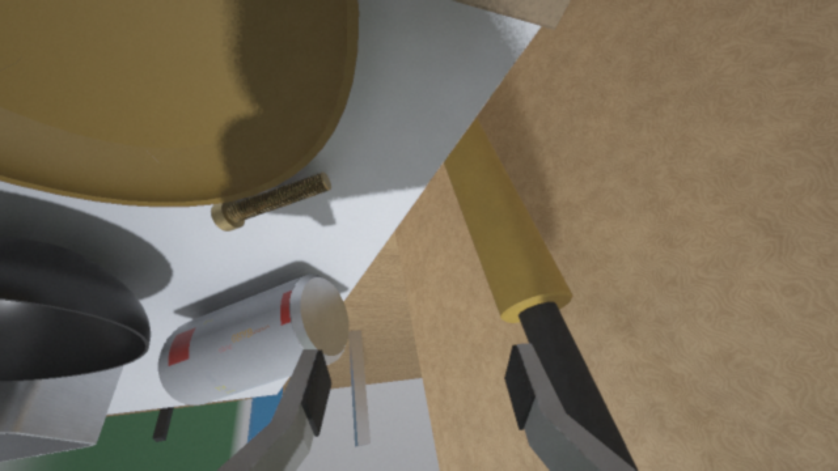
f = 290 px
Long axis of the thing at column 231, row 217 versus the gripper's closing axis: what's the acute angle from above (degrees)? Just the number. 15
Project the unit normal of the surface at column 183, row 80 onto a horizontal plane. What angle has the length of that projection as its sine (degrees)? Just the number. 0
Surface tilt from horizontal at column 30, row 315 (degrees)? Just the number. 43
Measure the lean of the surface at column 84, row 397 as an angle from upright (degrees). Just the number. 0
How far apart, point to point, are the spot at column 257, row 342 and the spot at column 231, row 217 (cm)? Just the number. 8.9
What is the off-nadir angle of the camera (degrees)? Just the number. 56
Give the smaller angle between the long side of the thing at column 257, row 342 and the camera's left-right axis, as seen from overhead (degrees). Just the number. 21
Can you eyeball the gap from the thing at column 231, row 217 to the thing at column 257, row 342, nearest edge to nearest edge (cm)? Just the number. 5.8
